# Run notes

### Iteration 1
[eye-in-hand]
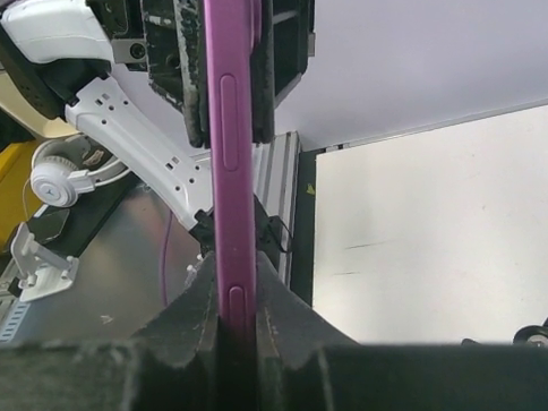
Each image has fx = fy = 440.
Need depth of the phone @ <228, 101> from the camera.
The depth is 86 mm.
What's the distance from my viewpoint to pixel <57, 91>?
About 446 mm.
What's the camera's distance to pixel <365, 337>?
It's 496 mm away.
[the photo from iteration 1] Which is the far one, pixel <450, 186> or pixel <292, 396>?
Pixel <450, 186> is the more distant one.
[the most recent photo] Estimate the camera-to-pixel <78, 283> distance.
I'd estimate 722 mm.

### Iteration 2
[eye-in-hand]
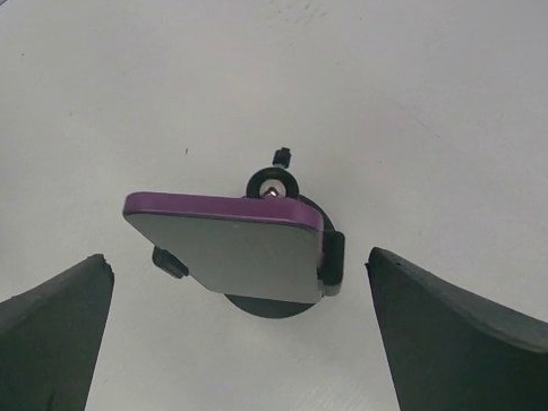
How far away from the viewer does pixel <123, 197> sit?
Close to 406 mm.
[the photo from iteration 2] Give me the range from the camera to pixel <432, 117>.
428 mm.
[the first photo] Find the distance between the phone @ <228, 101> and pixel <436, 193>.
Close to 568 mm.
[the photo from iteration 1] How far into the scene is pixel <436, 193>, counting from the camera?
It's about 607 mm away.
